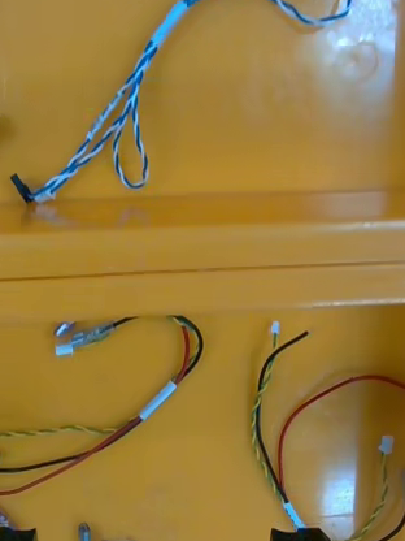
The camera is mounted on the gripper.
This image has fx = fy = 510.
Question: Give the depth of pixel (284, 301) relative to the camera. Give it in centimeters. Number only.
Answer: 18.1

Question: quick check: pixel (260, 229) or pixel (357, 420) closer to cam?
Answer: pixel (260, 229)

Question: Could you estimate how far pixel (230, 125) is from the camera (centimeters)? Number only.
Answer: 22.8

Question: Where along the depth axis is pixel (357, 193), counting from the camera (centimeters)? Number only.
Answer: 24.3

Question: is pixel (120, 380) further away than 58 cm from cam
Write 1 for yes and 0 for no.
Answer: 0

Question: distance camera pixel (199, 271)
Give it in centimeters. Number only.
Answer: 17.4

